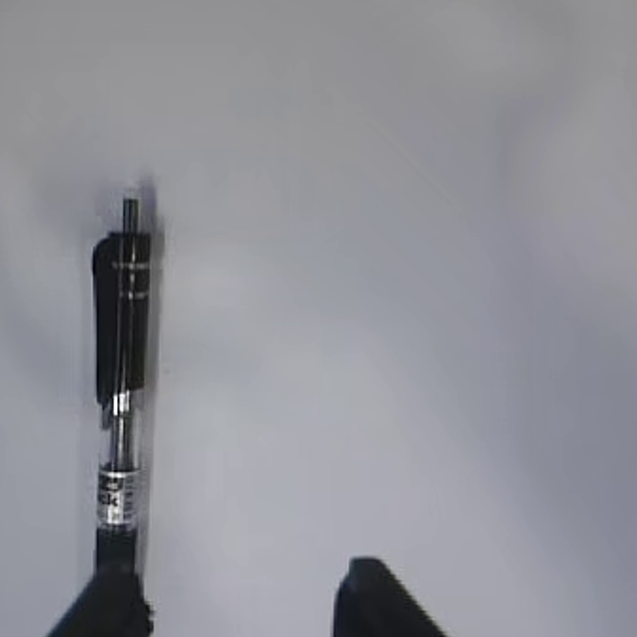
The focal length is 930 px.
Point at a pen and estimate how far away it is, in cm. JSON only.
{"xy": [126, 253], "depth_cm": 24.5}
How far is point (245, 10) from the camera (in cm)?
23.2
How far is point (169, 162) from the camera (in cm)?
24.6
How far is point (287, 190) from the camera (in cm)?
23.9
